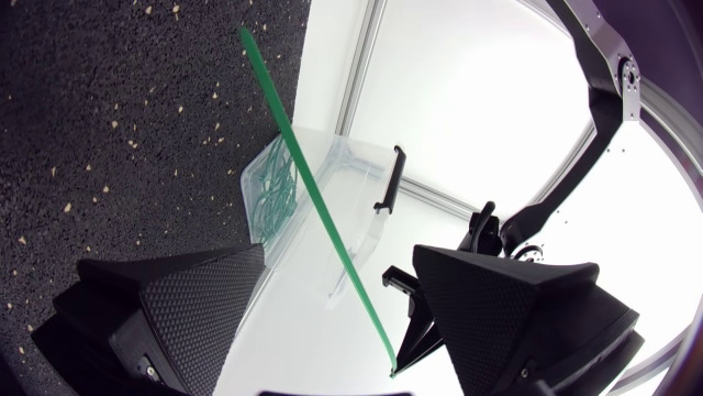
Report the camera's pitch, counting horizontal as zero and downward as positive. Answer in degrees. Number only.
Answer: 2
